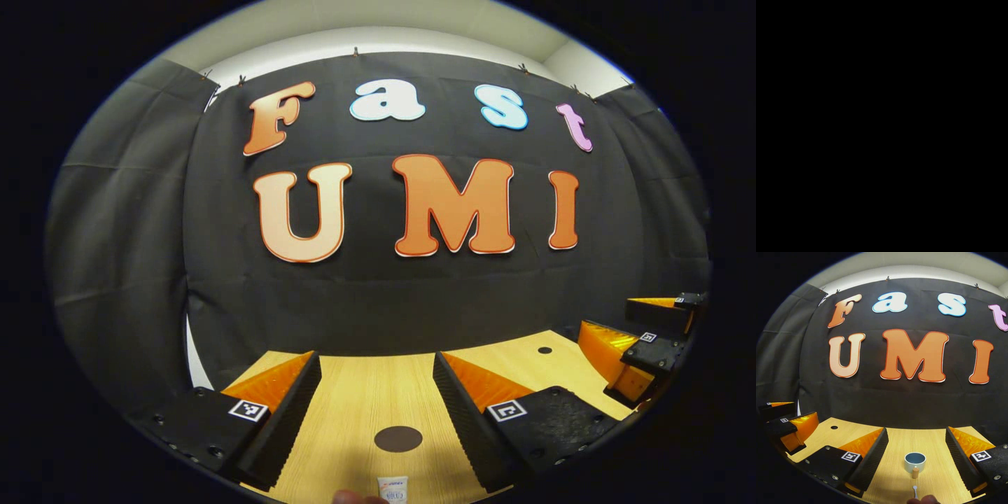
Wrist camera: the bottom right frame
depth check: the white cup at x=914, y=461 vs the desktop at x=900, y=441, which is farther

the desktop

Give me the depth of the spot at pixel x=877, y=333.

59.7 centimetres

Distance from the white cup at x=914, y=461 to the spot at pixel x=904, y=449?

14.4 centimetres

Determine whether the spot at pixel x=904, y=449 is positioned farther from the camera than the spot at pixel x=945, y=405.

no

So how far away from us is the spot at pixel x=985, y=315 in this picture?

38.5 centimetres

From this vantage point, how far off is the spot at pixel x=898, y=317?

55.3 centimetres

